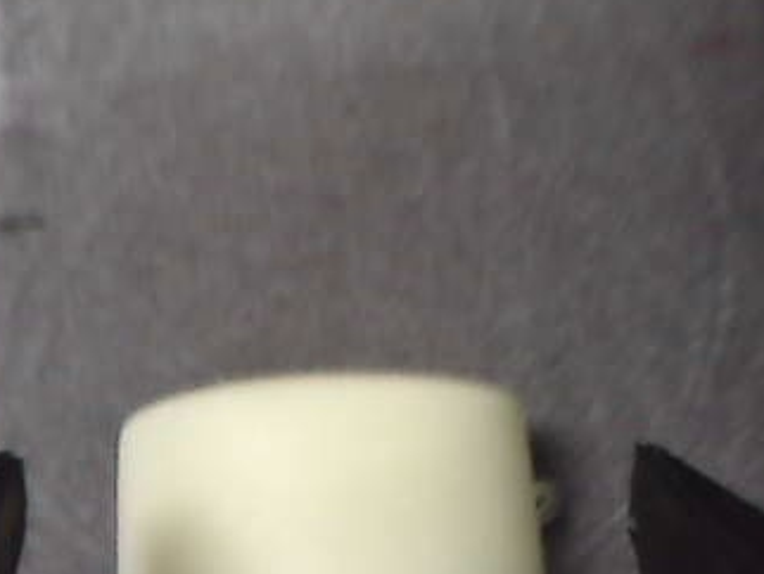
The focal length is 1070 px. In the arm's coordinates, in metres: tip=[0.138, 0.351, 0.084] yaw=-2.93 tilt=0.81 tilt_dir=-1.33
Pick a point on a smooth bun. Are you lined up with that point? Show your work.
Smooth bun: at (328, 513)
Where the gripper would land if it went straight down: (336, 518)
Error right in the picture ≈ -0.001 m
Error up in the picture ≈ 0.000 m
Picture right, in the arm's axes = (cos(yaw), sin(yaw)) = (cos(-2.93), sin(-2.93)) = (-0.978, -0.210)
Picture up, in the arm's axes = (-sin(yaw), cos(yaw)) = (0.210, -0.978)
Move = error right · picture right + error up · picture up = -0.001 · (-0.978, -0.210) + 0.000 · (0.210, -0.978) = (0.001, 0.000) m
Goal = tip + move = (0.138, 0.351) + (0.001, 0.000) = (0.139, 0.351) m
Distance to move = √(0.001² + 0.000²) = 0.001 m
Lined up (within 0.02 m)? 0.001 < 0.02, so yes
